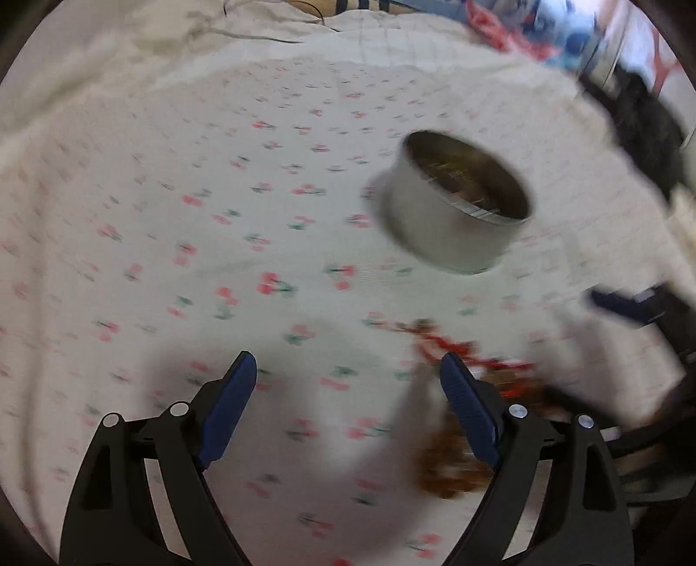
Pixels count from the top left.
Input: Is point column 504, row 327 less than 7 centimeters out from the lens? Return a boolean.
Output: false
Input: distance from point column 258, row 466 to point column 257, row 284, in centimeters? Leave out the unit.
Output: 9.2
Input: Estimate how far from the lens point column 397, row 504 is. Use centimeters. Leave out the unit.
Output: 9.0
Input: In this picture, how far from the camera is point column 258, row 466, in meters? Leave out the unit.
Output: 0.097
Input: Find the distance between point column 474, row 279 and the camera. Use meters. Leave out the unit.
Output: 0.153
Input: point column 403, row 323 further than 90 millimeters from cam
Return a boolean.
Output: true
